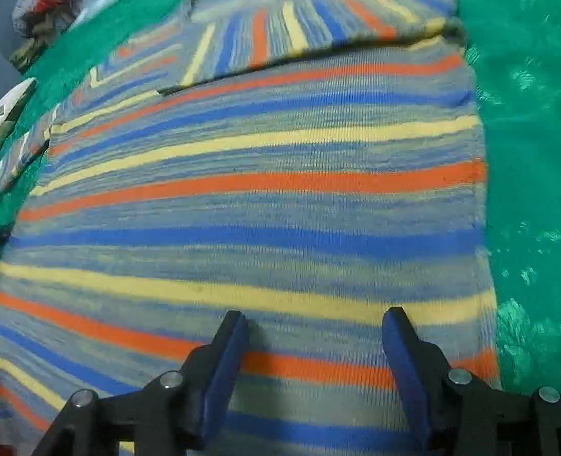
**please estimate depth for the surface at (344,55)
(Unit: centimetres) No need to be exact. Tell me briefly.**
About 18 centimeters.

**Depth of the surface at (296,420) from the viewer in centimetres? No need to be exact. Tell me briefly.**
About 9 centimeters.

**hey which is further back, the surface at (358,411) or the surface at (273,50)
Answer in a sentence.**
The more distant is the surface at (273,50).

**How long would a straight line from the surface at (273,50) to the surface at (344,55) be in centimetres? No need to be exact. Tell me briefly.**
Just about 6 centimeters.

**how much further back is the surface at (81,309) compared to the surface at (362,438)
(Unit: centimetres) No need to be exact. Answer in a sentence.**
The surface at (81,309) is farther by 7 centimeters.

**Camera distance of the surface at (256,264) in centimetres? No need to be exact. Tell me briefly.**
Looks like 13 centimeters.

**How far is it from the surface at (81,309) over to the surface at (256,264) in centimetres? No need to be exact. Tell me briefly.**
About 11 centimeters apart.

